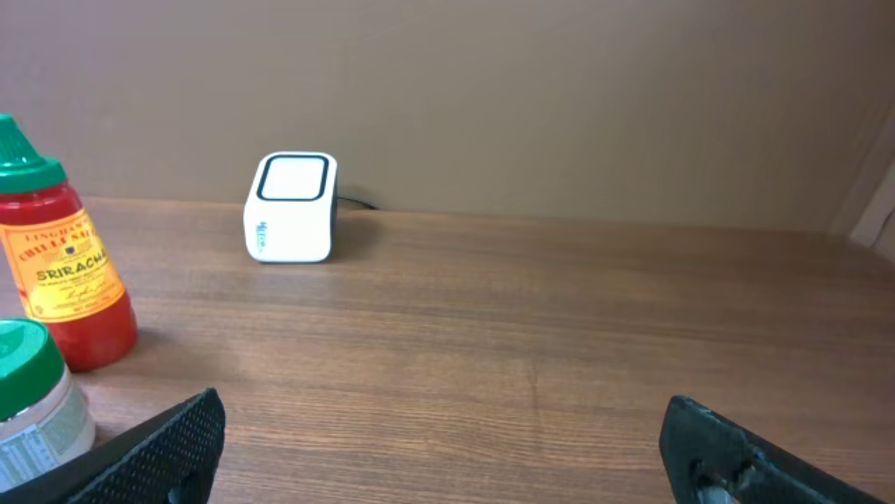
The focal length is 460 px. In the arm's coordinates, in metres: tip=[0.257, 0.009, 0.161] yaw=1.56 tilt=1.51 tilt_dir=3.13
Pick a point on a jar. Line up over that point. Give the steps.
Jar: at (48, 427)
Going straight down, the gripper lands: below the picture
Offset right in the picture ≈ -0.209 m
Offset up in the picture ≈ 0.101 m
Picture right, in the arm's axes = (cos(yaw), sin(yaw)) = (cos(1.56), sin(1.56)) = (0.011, 1.000)
Picture up, in the arm's axes = (-sin(yaw), cos(yaw)) = (-1.000, 0.011)
Move = offset right · picture right + offset up · picture up = -0.209 · (0.011, 1.000) + 0.101 · (-1.000, 0.011) = (-0.103, -0.208) m
Target = tip + move = (0.257, 0.009) + (-0.103, -0.208) = (0.154, -0.199) m
Distance to move = √((-0.103)² + (-0.208)²) = 0.232 m
Lined up before moving (within 0.02 m)? 0.232 ≥ 0.02, so no
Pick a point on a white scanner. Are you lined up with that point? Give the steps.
White scanner: at (290, 203)
Going straight down, the gripper lands: below the picture
Offset right in the picture ≈ -0.161 m
Offset up in the picture ≈ 0.377 m
Picture right, in the arm's axes = (cos(yaw), sin(yaw)) = (cos(1.56), sin(1.56)) = (0.011, 1.000)
Picture up, in the arm's axes = (-sin(yaw), cos(yaw)) = (-1.000, 0.011)
Move = offset right · picture right + offset up · picture up = -0.161 · (0.011, 1.000) + 0.377 · (-1.000, 0.011) = (-0.379, -0.157) m
Target = tip + move = (0.257, 0.009) + (-0.379, -0.157) = (-0.122, -0.148) m
Distance to move = √((-0.379)² + (-0.157)²) = 0.410 m
Lined up (within 0.02 m)? 0.410 ≥ 0.02, so no
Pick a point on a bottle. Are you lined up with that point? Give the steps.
Bottle: at (73, 293)
Going straight down, the gripper lands: below the picture
Offset right in the picture ≈ -0.252 m
Offset up in the picture ≈ 0.189 m
Picture right, in the arm's axes = (cos(yaw), sin(yaw)) = (cos(1.56), sin(1.56)) = (0.011, 1.000)
Picture up, in the arm's axes = (-sin(yaw), cos(yaw)) = (-1.000, 0.011)
Move = offset right · picture right + offset up · picture up = -0.252 · (0.011, 1.000) + 0.189 · (-1.000, 0.011) = (-0.192, -0.250) m
Target = tip + move = (0.257, 0.009) + (-0.192, -0.250) = (0.065, -0.241) m
Distance to move = √((-0.192)² + (-0.250)²) = 0.315 m
Lined up (within 0.02 m)? 0.315 ≥ 0.02, so no
